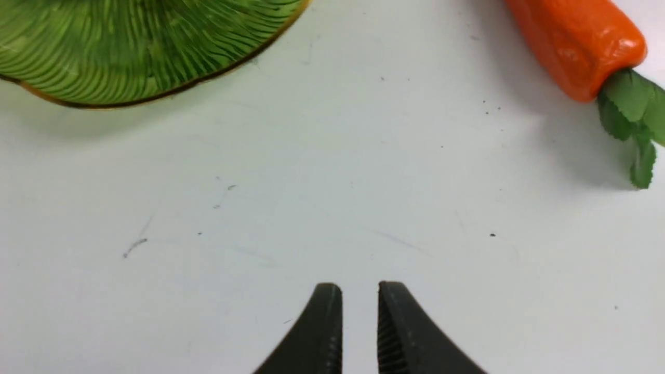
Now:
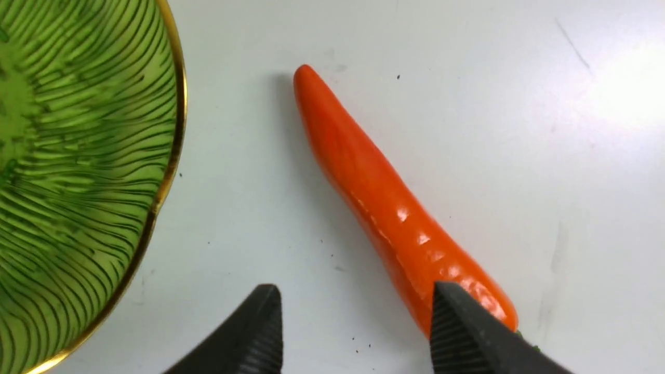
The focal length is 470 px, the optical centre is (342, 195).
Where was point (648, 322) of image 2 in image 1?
out of view
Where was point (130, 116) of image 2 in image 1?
out of view
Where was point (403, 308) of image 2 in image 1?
[534, 75]
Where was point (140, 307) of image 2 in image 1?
[305, 65]
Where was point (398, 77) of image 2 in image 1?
out of view
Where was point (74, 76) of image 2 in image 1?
out of view
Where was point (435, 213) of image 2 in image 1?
out of view
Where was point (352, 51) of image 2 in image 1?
out of view
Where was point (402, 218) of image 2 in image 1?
out of view
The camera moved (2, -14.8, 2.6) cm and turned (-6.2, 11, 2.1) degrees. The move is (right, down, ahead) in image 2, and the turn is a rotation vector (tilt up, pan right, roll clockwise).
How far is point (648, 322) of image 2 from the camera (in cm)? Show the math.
In image 1: out of view, so can't triangulate
Estimated depth: about 24.4 cm
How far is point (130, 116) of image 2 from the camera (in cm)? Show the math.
In image 1: out of view, so can't triangulate
Estimated depth: about 19.6 cm
